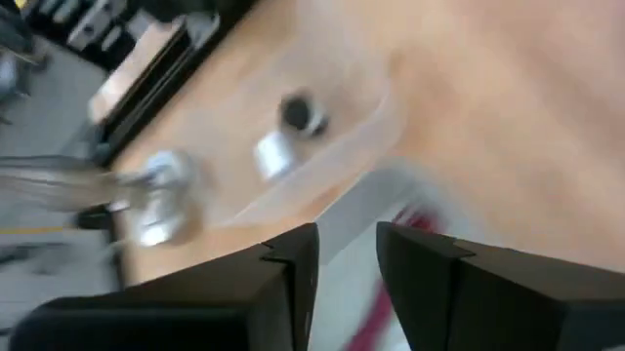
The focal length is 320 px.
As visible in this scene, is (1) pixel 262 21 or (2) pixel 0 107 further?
(2) pixel 0 107

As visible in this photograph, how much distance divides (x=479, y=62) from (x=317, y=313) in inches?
10.65

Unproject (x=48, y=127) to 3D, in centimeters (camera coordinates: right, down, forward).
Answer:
(-240.8, -46.5, 282.1)

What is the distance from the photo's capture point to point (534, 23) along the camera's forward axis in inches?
10.00

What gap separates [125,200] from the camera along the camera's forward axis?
0.37 m

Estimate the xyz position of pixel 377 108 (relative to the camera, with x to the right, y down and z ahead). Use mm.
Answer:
(62, -69, 313)

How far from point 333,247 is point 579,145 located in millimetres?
205

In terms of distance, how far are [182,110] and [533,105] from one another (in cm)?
44.5

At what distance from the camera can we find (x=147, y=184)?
0.39 m

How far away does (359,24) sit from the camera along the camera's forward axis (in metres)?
0.34

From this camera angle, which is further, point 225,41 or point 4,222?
point 4,222

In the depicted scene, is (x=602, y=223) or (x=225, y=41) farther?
(x=225, y=41)

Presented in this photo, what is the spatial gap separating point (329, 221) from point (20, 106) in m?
4.34

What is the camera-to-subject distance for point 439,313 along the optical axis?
0.07 metres

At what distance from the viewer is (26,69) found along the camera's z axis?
10.357 ft

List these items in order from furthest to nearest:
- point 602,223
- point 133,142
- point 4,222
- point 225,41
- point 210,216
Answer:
point 4,222, point 133,142, point 225,41, point 210,216, point 602,223

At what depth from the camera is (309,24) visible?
381mm

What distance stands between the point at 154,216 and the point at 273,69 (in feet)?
0.79

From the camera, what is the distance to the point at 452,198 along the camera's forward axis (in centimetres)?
26.2

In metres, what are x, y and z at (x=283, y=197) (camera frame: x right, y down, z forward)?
(-0.035, 0.021, 0.352)

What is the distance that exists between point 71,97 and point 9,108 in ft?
4.48

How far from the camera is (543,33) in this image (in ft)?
0.82

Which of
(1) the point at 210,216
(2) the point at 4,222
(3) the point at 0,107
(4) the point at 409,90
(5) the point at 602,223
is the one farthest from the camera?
(3) the point at 0,107
